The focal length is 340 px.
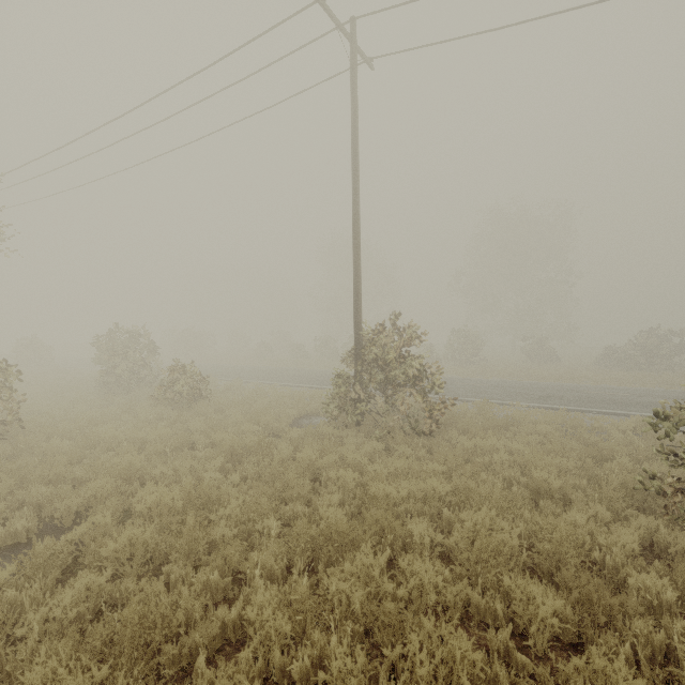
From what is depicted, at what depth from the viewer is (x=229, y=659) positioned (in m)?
3.50

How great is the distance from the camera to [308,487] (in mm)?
6371

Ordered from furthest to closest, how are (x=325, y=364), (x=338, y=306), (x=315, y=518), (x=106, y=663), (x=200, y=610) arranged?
(x=338, y=306) > (x=325, y=364) > (x=315, y=518) > (x=200, y=610) > (x=106, y=663)

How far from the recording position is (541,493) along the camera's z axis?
20.7 feet

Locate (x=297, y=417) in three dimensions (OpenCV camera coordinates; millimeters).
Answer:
(-1766, 2929, 13297)

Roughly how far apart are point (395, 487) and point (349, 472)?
0.91 metres

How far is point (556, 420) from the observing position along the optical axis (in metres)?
10.8

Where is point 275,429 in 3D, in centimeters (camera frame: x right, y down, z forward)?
(-218, 285, 1118)

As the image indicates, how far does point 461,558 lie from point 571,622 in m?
1.17

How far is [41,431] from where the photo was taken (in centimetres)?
948

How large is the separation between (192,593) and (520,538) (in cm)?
478

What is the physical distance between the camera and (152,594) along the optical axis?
3760 mm

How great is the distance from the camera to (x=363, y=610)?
3764 millimetres

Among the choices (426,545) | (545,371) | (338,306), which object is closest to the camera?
(426,545)

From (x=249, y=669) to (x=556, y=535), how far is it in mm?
3987

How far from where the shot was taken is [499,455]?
7988mm

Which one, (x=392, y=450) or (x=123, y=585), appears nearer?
(x=123, y=585)

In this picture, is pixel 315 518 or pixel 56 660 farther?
pixel 315 518

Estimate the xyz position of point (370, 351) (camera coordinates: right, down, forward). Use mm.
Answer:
(838, 269, 10117)

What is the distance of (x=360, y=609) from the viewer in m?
3.79

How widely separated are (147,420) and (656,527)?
520 inches

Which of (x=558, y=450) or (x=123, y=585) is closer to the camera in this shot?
(x=123, y=585)
